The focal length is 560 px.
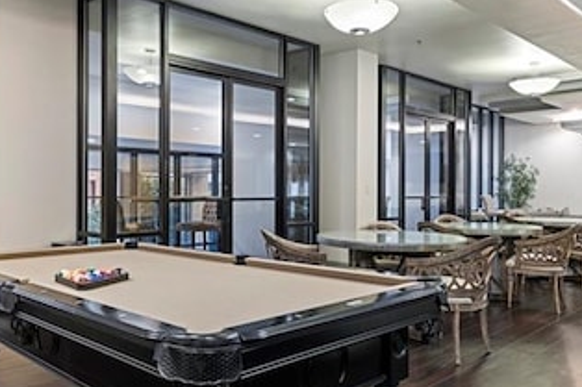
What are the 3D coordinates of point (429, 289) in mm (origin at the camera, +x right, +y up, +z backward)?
(538, -382, -2249)

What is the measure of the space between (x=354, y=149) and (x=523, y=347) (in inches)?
148

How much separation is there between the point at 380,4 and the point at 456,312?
97.4 inches

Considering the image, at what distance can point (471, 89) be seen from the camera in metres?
10.4

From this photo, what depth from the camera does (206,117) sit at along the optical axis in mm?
6003

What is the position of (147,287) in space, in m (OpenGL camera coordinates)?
(-0.61, -0.40, -2.30)

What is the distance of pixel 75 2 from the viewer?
17.6ft

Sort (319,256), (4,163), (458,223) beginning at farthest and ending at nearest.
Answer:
1. (458,223)
2. (4,163)
3. (319,256)

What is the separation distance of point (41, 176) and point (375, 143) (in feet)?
15.0

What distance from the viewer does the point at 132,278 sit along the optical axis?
252 cm

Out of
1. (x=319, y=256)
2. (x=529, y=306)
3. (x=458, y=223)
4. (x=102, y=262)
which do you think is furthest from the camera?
(x=458, y=223)

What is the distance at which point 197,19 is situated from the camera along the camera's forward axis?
5.82 metres

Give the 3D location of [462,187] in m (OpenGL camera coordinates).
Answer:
(3.17, 0.10, -10.73)

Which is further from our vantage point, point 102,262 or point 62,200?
point 62,200

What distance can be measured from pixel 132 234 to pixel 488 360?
318 centimetres

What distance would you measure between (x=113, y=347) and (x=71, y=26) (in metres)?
4.50

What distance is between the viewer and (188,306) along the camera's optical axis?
1949 mm

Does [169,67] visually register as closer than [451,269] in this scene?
No

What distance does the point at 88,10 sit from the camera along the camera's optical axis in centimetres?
528

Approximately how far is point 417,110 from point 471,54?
1.62m

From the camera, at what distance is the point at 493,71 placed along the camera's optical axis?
28.8 feet

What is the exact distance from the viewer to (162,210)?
537 cm

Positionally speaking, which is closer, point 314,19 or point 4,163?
point 4,163
